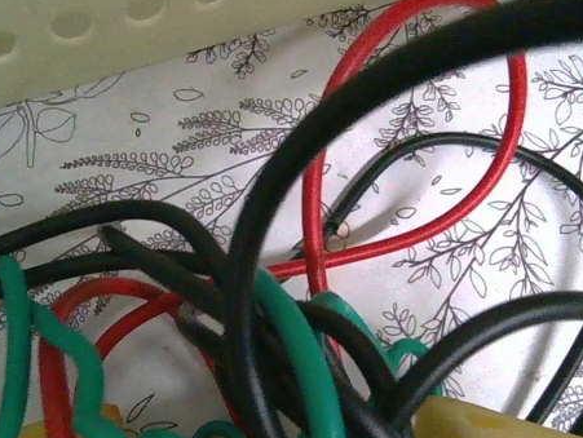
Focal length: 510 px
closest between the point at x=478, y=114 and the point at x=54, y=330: The point at x=54, y=330.
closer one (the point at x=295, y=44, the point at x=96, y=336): The point at x=96, y=336.
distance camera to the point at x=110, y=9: 10 cm.
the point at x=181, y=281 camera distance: 7 cm.
